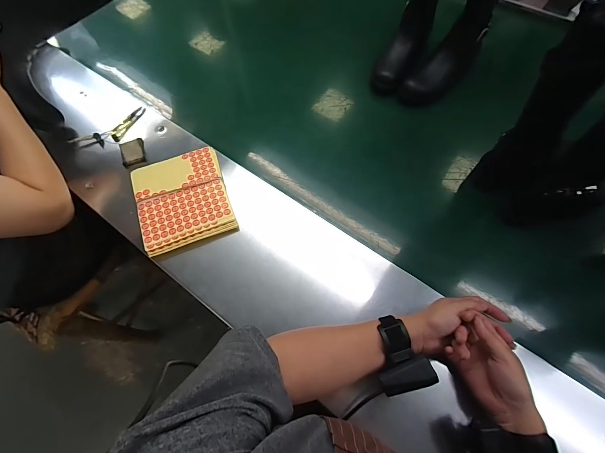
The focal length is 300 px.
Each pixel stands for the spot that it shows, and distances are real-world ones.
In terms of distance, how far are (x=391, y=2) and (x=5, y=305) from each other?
52.43 inches

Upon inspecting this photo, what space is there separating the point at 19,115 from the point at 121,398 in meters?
1.017

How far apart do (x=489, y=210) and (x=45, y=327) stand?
1.063 meters

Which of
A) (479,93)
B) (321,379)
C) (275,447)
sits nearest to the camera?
(275,447)

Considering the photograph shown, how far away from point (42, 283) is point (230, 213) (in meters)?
0.454

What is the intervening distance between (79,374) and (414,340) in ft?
5.447

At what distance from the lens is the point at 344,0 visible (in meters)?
1.108

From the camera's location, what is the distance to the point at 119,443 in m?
0.175

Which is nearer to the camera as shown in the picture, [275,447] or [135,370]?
[275,447]

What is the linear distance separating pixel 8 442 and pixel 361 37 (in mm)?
2205

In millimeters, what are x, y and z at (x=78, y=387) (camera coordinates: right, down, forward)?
(-1049, 755, 1401)

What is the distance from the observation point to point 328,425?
303 millimetres

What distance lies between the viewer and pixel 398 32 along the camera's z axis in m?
0.671

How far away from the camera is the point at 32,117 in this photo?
1.970ft

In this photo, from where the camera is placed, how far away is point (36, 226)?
494 mm

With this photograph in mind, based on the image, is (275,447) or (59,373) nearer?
(275,447)

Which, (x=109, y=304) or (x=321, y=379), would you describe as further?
(x=109, y=304)

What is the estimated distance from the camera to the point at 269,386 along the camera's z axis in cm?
32.6

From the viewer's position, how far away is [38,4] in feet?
1.727

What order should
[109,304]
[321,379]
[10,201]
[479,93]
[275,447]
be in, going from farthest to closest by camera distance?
1. [109,304]
2. [479,93]
3. [10,201]
4. [321,379]
5. [275,447]

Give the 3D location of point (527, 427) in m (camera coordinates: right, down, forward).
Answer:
(0.270, 0.242, 0.358)

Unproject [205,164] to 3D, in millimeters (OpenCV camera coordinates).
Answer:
(-187, -120, 579)

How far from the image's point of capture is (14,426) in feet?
4.214
